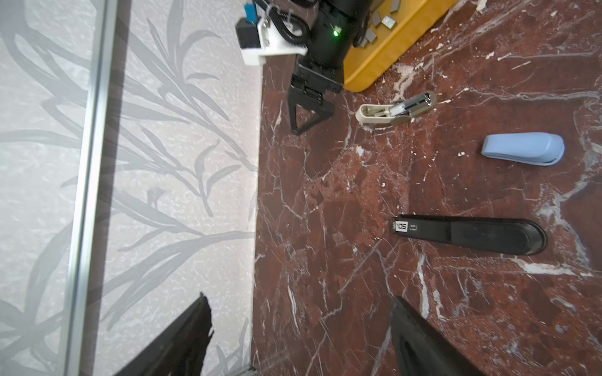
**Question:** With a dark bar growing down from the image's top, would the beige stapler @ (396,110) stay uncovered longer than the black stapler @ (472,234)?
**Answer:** no

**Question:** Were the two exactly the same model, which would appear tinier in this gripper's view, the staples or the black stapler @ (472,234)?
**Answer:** the staples

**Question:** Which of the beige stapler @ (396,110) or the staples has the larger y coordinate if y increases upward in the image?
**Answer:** the staples

